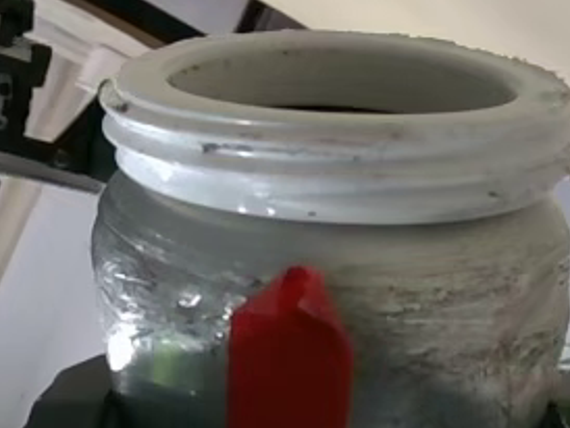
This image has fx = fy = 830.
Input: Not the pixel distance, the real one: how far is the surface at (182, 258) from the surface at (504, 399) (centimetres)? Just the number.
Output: 3.0
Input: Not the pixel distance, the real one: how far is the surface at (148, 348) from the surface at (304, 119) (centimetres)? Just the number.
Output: 2.5
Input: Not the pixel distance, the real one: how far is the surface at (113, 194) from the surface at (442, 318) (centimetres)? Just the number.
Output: 3.3
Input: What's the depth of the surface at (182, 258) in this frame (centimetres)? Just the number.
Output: 6.8
